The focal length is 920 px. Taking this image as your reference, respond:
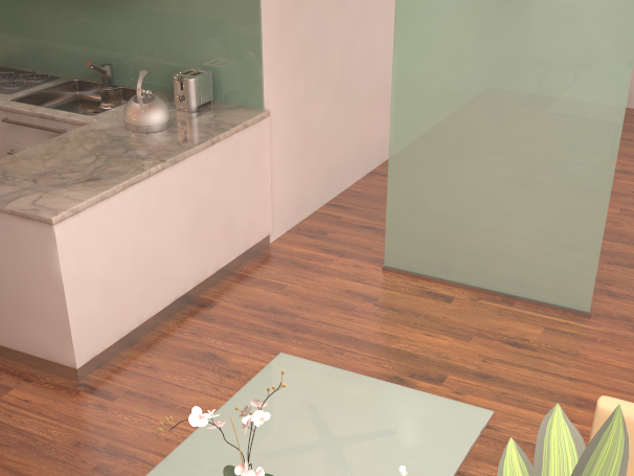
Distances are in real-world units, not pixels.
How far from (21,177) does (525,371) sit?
8.95 feet

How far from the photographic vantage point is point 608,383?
183 inches

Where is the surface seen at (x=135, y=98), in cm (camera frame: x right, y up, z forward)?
(-101, 76, 539)

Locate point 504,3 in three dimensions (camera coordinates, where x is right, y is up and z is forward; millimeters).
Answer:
(971, 1192, 4922)

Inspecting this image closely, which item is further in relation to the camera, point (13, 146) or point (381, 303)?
point (13, 146)

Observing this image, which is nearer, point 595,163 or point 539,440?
point 539,440

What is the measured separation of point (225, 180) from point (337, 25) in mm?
1612

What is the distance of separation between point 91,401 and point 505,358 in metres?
2.15

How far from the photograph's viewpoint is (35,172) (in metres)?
4.79

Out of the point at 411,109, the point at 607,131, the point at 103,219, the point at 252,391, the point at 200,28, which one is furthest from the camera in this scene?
the point at 200,28

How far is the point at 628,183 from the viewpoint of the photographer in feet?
23.9

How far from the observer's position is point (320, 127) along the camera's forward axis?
655cm

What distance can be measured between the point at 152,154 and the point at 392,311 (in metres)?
1.59

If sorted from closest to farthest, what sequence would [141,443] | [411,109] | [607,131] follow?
[141,443] → [607,131] → [411,109]

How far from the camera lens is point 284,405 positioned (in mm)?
3477

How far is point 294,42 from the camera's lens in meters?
6.01

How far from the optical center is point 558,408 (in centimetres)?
107

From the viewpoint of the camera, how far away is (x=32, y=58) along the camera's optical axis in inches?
258

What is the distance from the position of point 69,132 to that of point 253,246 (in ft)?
4.33

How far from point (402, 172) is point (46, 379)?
7.67ft

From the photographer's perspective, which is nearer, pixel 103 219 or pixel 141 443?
pixel 141 443

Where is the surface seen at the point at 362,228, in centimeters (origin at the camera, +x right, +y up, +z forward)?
(32, 6, 644)

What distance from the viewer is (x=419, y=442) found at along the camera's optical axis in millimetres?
3259
